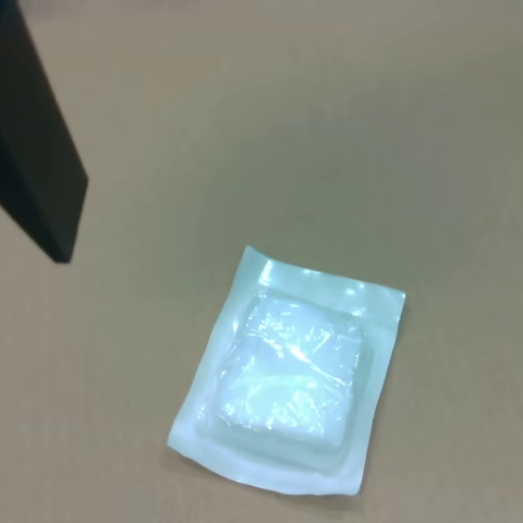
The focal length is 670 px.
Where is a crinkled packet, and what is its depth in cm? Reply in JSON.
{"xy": [290, 376], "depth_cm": 23.4}
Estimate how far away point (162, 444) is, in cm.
24.8
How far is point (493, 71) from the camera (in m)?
0.338
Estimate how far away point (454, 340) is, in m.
0.273
